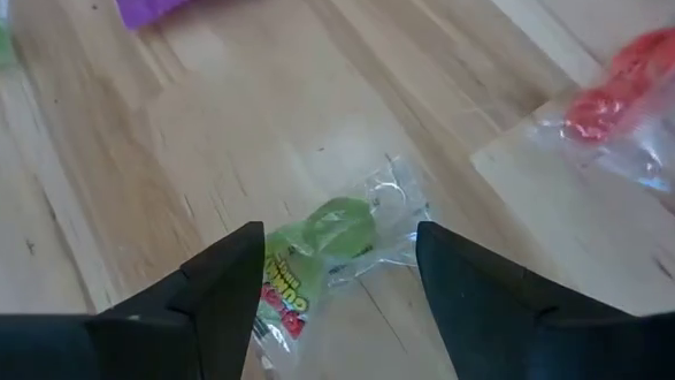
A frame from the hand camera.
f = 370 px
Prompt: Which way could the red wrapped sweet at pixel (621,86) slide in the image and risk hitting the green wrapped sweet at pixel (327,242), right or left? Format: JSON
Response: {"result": "left"}

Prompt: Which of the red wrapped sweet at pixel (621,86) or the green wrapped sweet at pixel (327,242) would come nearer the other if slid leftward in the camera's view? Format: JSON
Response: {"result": "the red wrapped sweet"}

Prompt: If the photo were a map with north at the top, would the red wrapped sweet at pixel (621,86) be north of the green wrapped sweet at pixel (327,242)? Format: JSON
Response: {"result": "yes"}

